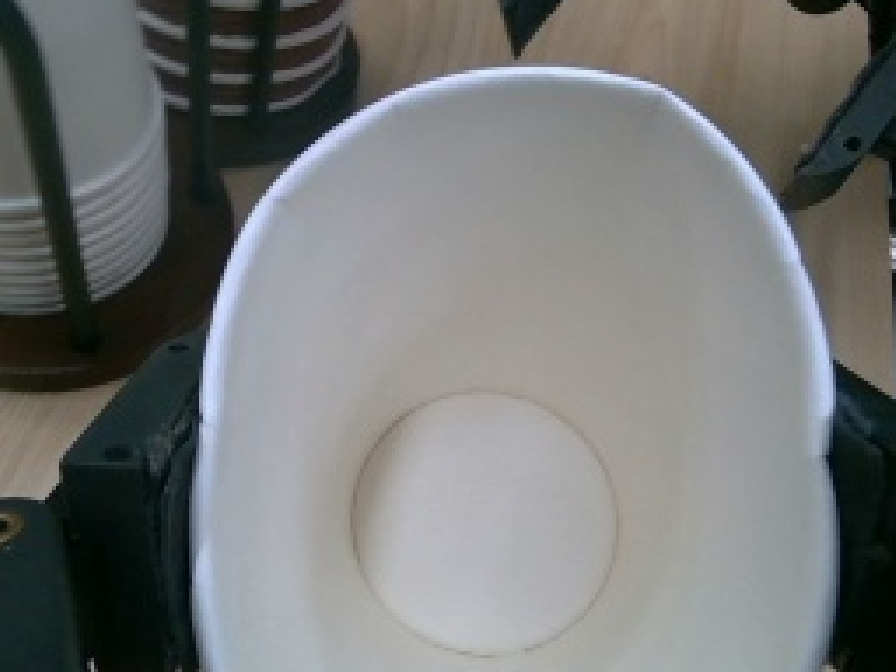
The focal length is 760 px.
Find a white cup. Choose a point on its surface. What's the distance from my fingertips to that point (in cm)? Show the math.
Where the fingertips would meet: at (470, 381), depth ≈ 11.2 cm
White cup: at (502, 474), depth ≈ 13.4 cm
Ahead = object depth − fingertip depth = 13.4 − 11.2 = 2.2 cm
Right of the fingertips ≈ 0.8 cm
Down from the fingertips ≈ 1.7 cm
Distance = √(ahead² + right² + down²) = √(2.2² + 0.8² + 1.7²) = 2.9 cm
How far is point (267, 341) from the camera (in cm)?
8.4
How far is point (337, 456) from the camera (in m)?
0.118
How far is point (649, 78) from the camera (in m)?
0.351
